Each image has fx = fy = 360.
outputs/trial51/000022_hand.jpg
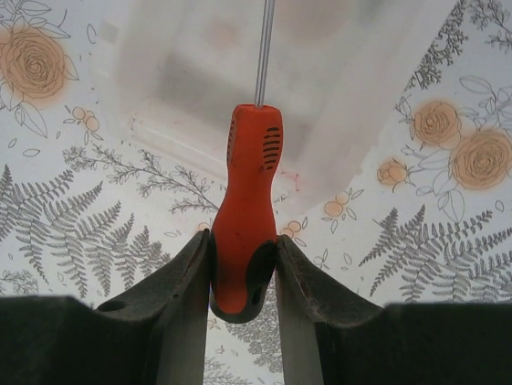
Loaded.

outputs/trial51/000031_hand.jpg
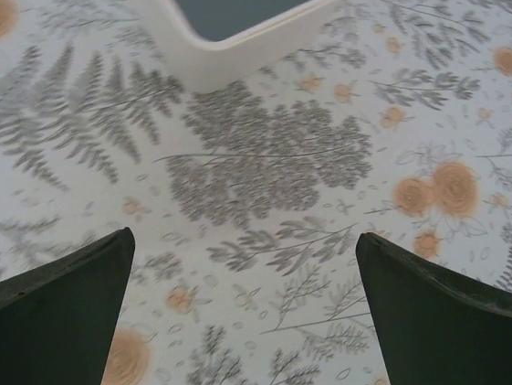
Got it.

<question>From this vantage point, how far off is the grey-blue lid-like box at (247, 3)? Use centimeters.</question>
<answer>20.9 cm.</answer>
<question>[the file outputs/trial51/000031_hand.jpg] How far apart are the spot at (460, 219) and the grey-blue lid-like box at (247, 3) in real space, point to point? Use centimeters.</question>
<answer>22.9 cm.</answer>
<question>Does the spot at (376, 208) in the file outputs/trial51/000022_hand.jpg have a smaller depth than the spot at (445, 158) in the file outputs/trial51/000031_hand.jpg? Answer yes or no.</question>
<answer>Yes.</answer>
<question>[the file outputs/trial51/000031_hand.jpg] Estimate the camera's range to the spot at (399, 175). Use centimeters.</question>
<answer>28.2 cm.</answer>
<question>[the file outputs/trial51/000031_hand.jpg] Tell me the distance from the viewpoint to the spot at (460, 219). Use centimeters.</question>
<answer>28.9 cm.</answer>
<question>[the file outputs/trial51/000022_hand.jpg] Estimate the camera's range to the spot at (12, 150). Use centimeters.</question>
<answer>24.1 cm.</answer>
